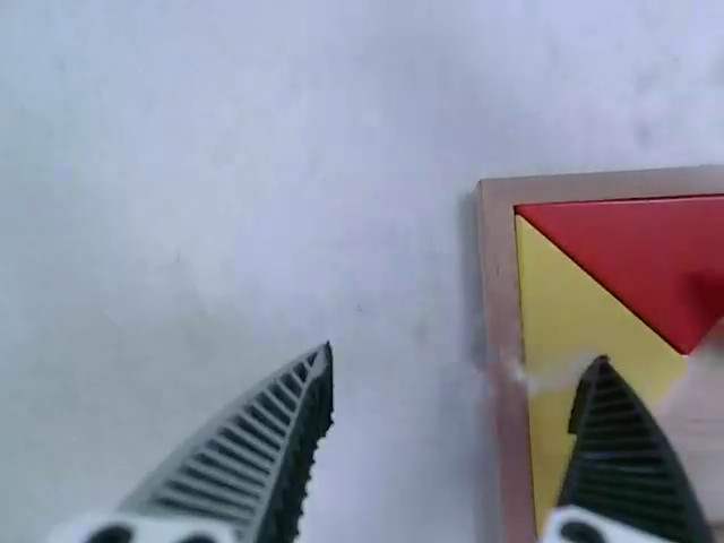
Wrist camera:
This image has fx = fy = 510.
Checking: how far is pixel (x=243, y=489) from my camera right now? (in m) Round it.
0.08 m
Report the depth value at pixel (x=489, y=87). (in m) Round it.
0.17 m
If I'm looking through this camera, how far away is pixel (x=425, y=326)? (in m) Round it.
0.16 m
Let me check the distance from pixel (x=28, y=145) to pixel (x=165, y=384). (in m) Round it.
0.10 m
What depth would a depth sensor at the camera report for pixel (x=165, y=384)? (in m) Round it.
0.17 m
